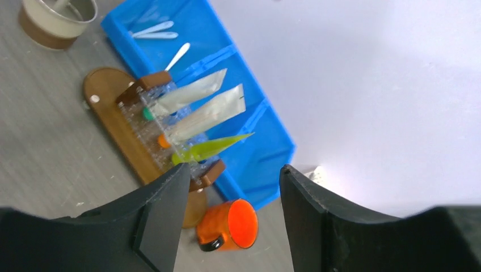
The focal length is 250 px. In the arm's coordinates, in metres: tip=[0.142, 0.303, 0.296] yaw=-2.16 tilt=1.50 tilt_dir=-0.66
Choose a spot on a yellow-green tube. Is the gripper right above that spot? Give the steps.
Yellow-green tube: at (212, 147)
Spot straight below the gripper: (63, 237)
Gap right in the picture ≈ 0.114 m
Gap up in the picture ≈ 0.128 m
Picture right, in the arm's axes = (cos(yaw), sin(yaw)) = (cos(-2.16), sin(-2.16)) = (-0.556, -0.831)
Picture up, in the arm's axes = (-sin(yaw), cos(yaw)) = (0.831, -0.556)
Move = gap right · picture right + gap up · picture up = 0.114 · (-0.556, -0.831) + 0.128 · (0.831, -0.556) = (0.043, -0.166) m
New position = tip + move = (0.142, 0.303) + (0.043, -0.166) = (0.185, 0.137) m
Distance to move = √(0.043² + (-0.166)²) = 0.171 m
Lined up (within 0.02 m)? 0.171 ≥ 0.02, so no
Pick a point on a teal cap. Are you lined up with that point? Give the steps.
Teal cap: at (148, 114)
Spot straight below the gripper: (63, 237)
Gap right in the picture ≈ 0.030 m
Gap up in the picture ≈ 0.174 m
Picture right, in the arm's axes = (cos(yaw), sin(yaw)) = (cos(-2.16), sin(-2.16)) = (-0.556, -0.831)
Picture up, in the arm's axes = (-sin(yaw), cos(yaw)) = (0.831, -0.556)
Move = gap right · picture right + gap up · picture up = 0.030 · (-0.556, -0.831) + 0.174 · (0.831, -0.556) = (0.128, -0.122) m
New position = tip + move = (0.142, 0.303) + (0.128, -0.122) = (0.270, 0.181) m
Distance to move = √(0.128² + (-0.122)²) = 0.177 m
Lined up (within 0.02 m)? 0.177 ≥ 0.02, so no
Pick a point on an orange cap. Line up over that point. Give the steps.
Orange cap: at (164, 141)
Spot straight below the gripper: (63, 237)
Gap right in the picture ≈ 0.070 m
Gap up in the picture ≈ 0.145 m
Picture right, in the arm's axes = (cos(yaw), sin(yaw)) = (cos(-2.16), sin(-2.16)) = (-0.556, -0.831)
Picture up, in the arm's axes = (-sin(yaw), cos(yaw)) = (0.831, -0.556)
Move = gap right · picture right + gap up · picture up = 0.070 · (-0.556, -0.831) + 0.145 · (0.831, -0.556) = (0.082, -0.139) m
New position = tip + move = (0.142, 0.303) + (0.082, -0.139) = (0.224, 0.164) m
Distance to move = √(0.082² + (-0.139)²) = 0.161 m
Lined up already (within 0.02 m)? 0.161 ≥ 0.02, so no
